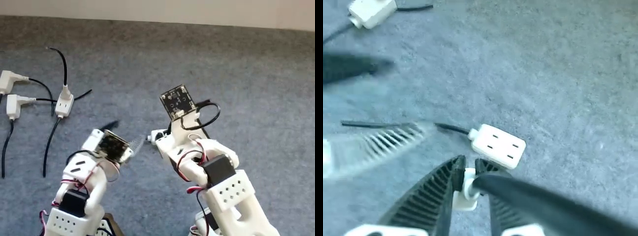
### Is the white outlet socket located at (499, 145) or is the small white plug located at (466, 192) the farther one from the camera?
the white outlet socket

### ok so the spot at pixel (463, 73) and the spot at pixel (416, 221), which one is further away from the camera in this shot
the spot at pixel (463, 73)

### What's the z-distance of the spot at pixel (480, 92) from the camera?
25.5 cm

